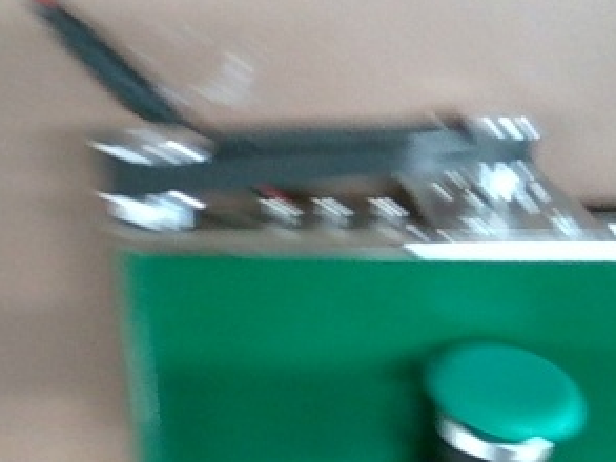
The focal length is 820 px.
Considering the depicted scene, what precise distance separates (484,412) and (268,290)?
0.066m

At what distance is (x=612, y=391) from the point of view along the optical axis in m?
0.236

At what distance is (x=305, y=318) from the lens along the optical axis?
22.3 centimetres

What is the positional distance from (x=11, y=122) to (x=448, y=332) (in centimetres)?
15.6

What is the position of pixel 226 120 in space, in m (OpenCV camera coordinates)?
(-0.027, -0.036, 0.271)

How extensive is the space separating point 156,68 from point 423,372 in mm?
127

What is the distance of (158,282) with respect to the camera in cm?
21.8

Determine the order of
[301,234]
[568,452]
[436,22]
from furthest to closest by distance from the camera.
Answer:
[436,22]
[568,452]
[301,234]

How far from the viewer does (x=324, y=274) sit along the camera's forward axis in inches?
8.63

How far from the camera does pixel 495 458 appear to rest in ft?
0.711

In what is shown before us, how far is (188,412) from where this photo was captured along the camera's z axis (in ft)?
0.762

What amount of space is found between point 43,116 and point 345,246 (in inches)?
4.57

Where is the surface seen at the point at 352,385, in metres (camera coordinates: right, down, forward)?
(0.012, 0.044, 0.231)

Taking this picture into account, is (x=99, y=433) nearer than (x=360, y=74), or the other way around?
(x=360, y=74)

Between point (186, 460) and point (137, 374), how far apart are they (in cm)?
3.2

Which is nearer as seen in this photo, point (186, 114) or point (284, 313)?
point (284, 313)

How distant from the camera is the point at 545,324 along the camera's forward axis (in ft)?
0.748

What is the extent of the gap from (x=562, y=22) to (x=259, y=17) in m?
0.096

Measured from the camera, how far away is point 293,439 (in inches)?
9.30

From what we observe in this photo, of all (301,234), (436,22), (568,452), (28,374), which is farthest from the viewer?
(28,374)

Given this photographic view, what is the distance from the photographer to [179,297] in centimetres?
22.0

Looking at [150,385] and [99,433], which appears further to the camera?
[99,433]

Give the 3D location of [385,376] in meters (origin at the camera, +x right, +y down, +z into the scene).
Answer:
(0.022, 0.042, 0.231)
